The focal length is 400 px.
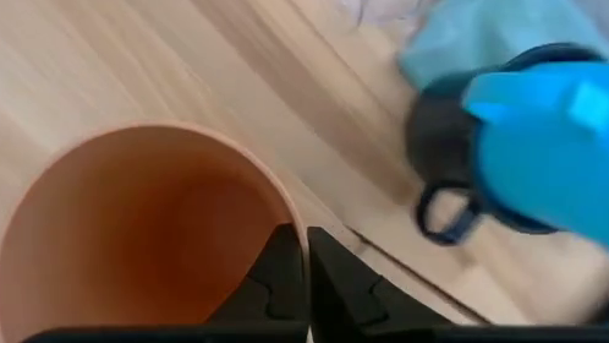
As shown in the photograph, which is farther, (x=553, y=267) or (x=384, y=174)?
(x=553, y=267)

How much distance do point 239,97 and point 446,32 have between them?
15.8 centimetres

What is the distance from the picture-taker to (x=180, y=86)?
8.54 inches

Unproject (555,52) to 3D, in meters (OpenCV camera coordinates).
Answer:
(0.132, -0.063, 0.221)

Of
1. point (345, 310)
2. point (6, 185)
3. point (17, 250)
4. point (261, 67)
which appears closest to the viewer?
point (345, 310)

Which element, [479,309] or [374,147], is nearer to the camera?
[374,147]

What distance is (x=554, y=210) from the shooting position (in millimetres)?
196

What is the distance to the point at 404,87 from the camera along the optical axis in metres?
0.301

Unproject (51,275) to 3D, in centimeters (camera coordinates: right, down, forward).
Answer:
(-7.0, 2.9, 10.4)

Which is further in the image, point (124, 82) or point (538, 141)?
point (124, 82)

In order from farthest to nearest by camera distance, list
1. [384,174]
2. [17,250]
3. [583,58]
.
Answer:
[384,174]
[583,58]
[17,250]

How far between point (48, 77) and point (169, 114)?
6.5 centimetres

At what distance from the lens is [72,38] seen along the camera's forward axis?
0.201 meters

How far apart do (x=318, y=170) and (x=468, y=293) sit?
163 mm

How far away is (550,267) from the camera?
0.350 meters

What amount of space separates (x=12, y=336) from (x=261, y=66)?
21.8 cm

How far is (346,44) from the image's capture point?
0.940 ft

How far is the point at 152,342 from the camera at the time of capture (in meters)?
0.035

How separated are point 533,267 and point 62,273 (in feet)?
1.163

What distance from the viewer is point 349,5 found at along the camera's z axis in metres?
0.285

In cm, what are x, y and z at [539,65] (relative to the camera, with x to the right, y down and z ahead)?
(12.3, -5.6, 21.9)

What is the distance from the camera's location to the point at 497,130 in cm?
20.4

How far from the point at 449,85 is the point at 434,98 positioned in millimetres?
12
